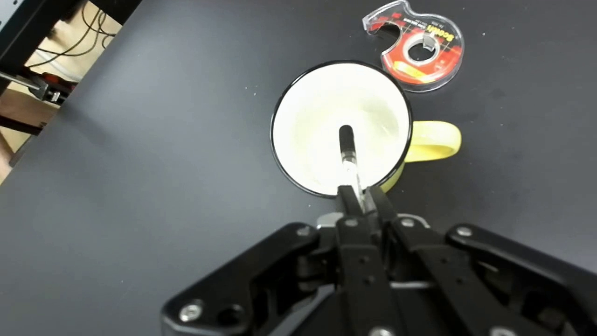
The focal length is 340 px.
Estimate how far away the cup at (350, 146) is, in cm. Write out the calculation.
Real size ≈ 8.0 cm
Opposite edges: (314, 194), (398, 85)
Apparent size = √((398 - 314)² + (194 - 85)²) = 138 px
Distance = focal length × real size / apparent size = 340 × 8.0 / 138 = 19.7 cm
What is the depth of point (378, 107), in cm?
20.6
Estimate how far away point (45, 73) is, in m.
0.479
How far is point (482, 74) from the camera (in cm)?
28.9
